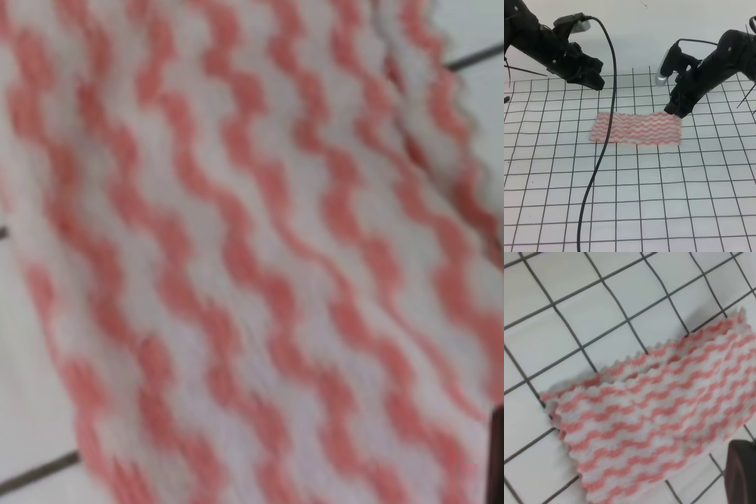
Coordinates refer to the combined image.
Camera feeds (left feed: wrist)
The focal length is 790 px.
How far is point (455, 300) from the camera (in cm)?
16.7
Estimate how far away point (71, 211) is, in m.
0.171
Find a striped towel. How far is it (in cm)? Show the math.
Location: (252, 249)
Opposite edges: (38, 313), (483, 168)
Size in the image = sqrt((483 - 38)^2 + (313 - 168)^2) = 468 px
Real size ≈ 10.4 cm
Depth = focal length * real size / size in the image = 790 * 10.4 / 468 = 17.6 cm
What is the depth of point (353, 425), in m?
0.172
